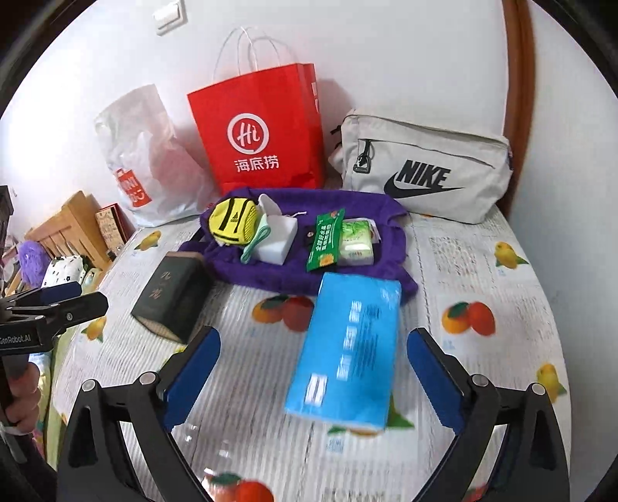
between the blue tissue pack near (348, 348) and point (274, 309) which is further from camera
point (274, 309)
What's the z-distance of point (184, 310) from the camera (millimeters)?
278 mm
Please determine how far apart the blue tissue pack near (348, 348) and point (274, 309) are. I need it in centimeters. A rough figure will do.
14 cm
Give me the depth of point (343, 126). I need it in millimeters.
401 mm
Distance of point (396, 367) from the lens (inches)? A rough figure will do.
9 in
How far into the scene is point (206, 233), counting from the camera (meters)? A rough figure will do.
0.40 m
